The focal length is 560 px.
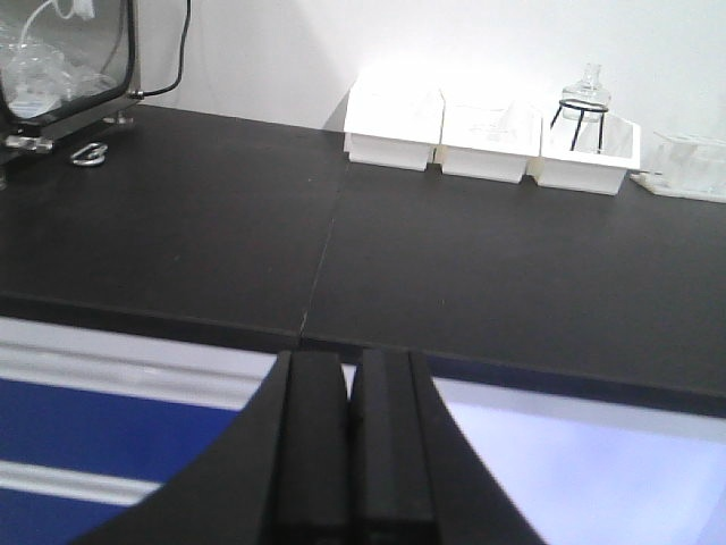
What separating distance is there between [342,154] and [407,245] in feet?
1.193

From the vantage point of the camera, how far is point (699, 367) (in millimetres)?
469

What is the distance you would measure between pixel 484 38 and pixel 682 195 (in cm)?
43.4

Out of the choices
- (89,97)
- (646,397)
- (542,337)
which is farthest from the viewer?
(89,97)

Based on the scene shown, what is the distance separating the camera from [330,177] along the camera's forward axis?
83.2cm

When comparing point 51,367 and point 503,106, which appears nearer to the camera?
point 51,367

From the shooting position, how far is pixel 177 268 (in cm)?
52.7

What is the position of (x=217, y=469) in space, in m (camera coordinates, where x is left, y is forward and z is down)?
(0.018, 0.079, 0.031)

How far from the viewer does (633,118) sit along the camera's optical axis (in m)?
1.085

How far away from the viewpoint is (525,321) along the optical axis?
1.666 ft

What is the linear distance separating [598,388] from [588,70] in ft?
2.098

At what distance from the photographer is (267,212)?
2.212 feet

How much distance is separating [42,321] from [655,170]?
100.8 centimetres

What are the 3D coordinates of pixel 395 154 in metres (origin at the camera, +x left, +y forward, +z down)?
(-0.075, 0.919, -0.150)

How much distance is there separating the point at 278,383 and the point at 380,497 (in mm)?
35

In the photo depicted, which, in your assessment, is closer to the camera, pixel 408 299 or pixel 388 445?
pixel 388 445

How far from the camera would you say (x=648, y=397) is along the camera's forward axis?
448 mm

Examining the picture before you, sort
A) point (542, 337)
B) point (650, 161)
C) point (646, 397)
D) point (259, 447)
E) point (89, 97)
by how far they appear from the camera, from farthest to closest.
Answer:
point (650, 161)
point (89, 97)
point (542, 337)
point (646, 397)
point (259, 447)

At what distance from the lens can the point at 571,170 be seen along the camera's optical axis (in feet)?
2.981

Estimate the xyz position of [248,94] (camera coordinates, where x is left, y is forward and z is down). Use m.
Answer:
(0.194, 1.091, -0.294)

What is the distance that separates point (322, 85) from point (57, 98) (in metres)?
0.477

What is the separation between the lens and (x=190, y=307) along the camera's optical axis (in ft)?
1.548
